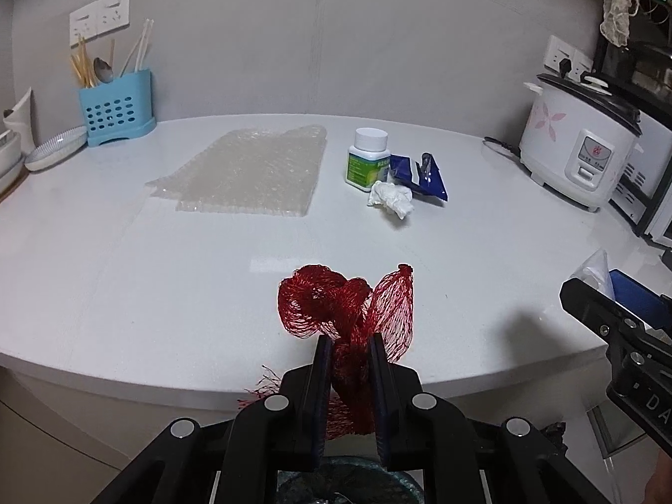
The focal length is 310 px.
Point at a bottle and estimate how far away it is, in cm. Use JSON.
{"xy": [369, 156], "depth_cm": 32.1}
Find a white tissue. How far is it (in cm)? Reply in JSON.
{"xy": [396, 197], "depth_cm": 30.2}
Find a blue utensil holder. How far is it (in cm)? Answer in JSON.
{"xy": [117, 109], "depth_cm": 39.5}
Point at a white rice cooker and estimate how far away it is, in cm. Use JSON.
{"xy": [581, 133], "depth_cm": 36.2}
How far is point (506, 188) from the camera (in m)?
0.44
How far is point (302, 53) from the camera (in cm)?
46.4
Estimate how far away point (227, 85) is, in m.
0.48
